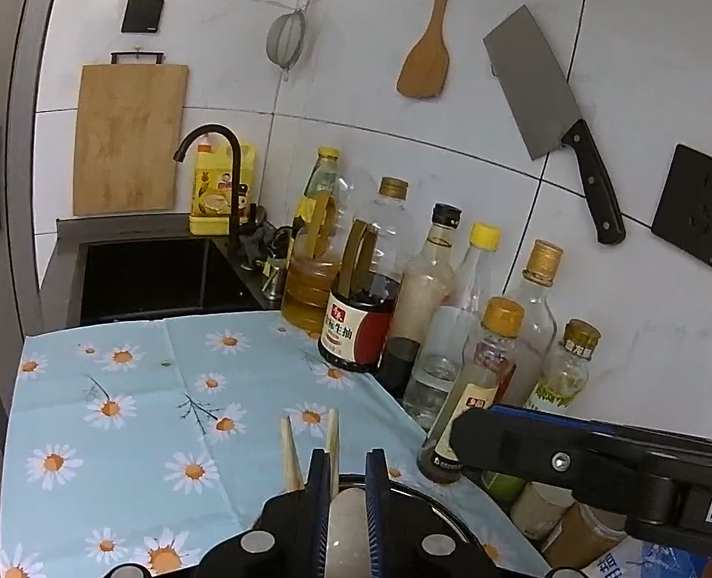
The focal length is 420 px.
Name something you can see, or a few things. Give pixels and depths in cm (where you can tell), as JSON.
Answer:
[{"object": "white spoon", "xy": [345, 544]}, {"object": "cleaver", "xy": [546, 100], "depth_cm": 38.3}, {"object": "sink", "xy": [144, 277], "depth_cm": 92.2}]

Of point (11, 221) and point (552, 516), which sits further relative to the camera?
point (11, 221)

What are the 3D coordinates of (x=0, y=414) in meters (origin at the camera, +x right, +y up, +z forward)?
(-1.093, -0.325, 0.904)

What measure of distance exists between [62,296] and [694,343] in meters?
0.86

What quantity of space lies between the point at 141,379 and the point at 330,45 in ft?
2.36

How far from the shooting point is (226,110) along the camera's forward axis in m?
0.95

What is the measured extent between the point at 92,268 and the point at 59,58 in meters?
0.52

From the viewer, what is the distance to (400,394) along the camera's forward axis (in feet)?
1.73

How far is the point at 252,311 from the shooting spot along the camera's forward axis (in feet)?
2.20

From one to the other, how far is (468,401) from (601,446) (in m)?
0.29

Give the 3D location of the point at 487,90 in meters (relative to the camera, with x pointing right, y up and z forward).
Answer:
(0.159, 0.252, 0.465)

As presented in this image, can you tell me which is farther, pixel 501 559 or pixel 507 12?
pixel 507 12

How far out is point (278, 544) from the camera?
71 millimetres

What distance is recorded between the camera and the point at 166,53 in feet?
2.65

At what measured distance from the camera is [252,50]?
2.982 feet

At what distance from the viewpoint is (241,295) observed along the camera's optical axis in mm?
789

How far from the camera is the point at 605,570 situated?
25.0cm

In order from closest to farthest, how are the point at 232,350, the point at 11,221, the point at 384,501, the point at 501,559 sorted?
the point at 384,501 → the point at 501,559 → the point at 232,350 → the point at 11,221
